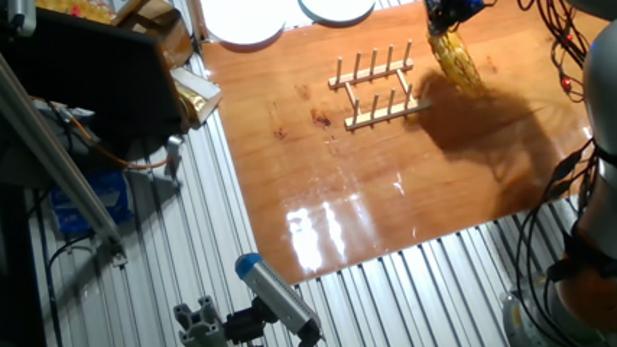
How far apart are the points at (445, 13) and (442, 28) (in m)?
0.06
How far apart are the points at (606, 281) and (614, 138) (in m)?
0.24
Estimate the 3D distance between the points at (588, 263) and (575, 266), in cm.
2.3
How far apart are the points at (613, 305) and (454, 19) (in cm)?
60.3
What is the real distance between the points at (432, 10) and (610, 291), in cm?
59.1
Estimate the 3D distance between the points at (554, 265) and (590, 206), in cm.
11.9
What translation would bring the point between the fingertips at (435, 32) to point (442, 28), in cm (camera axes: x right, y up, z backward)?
1.4, 0.7, 0.8
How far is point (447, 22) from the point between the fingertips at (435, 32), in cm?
3.6
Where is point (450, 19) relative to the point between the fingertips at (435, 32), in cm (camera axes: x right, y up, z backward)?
2.6, 2.1, 3.1
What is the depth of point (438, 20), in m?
1.26
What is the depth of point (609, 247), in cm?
91.5
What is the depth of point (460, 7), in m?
1.24
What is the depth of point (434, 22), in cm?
127.3
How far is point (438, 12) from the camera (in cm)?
126.8
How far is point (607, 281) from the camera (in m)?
0.93
